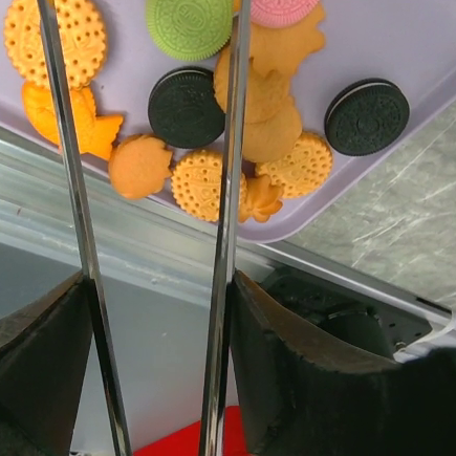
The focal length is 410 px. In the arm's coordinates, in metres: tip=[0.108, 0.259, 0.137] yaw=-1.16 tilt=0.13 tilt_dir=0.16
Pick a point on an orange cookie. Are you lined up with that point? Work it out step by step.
Orange cookie: pixel (305, 167)
Where the gripper would land: (160, 124)
Offset right in the picture ≈ 0.089 m
Offset up in the picture ≈ -0.033 m
Picture right, in the arm's axes = (cos(yaw), sin(yaw)) = (cos(-1.16), sin(-1.16)) = (0.399, -0.917)
Picture up, in the arm's axes = (-sin(yaw), cos(yaw)) = (0.917, 0.399)
Move = offset right × picture right + offset up × picture up = 0.089 × (0.399, -0.917) + (-0.033) × (0.917, 0.399) = (0.005, -0.095) m
Target = tip + move = (0.108, 0.259) + (0.005, -0.095) = (0.113, 0.164) m
Length of the move = √(0.005² + (-0.095)²) = 0.095 m
Lined up (within 0.02 m)? 0.095 ≥ 0.02, so no
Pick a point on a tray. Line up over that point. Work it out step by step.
Tray: pixel (426, 35)
Where the gripper would land: (160, 124)
Offset right in the picture ≈ 0.140 m
Offset up in the picture ≈ 0.041 m
Picture right, in the arm's axes = (cos(yaw), sin(yaw)) = (cos(-1.16), sin(-1.16)) = (0.399, -0.917)
Picture up, in the arm's axes = (-sin(yaw), cos(yaw)) = (0.917, 0.399)
Move = offset right × picture right + offset up × picture up = 0.140 × (0.399, -0.917) + 0.041 × (0.917, 0.399) = (0.093, -0.112) m
Target = tip + move = (0.108, 0.259) + (0.093, -0.112) = (0.201, 0.147) m
Length of the move = √(0.093² + (-0.112)²) = 0.146 m
Lined up to begin with (within 0.02 m)? 0.146 ≥ 0.02, so no
